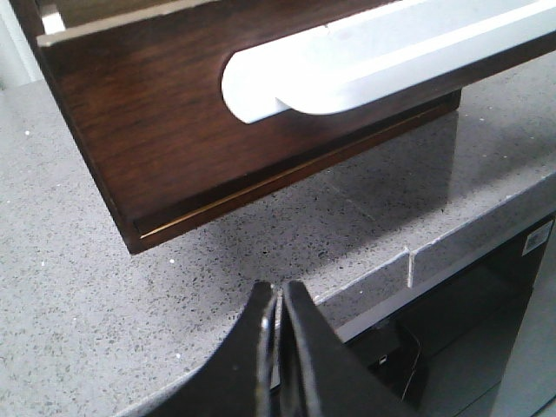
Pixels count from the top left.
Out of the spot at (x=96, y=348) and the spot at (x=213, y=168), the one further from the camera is the spot at (x=96, y=348).
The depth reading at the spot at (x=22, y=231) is 39.6 cm.
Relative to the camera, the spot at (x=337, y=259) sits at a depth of 30.8 cm.
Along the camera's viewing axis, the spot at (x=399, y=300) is 32.1 cm out.
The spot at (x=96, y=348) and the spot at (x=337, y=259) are 17.1 cm apart.
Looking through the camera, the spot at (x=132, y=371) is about 26.2 cm away.
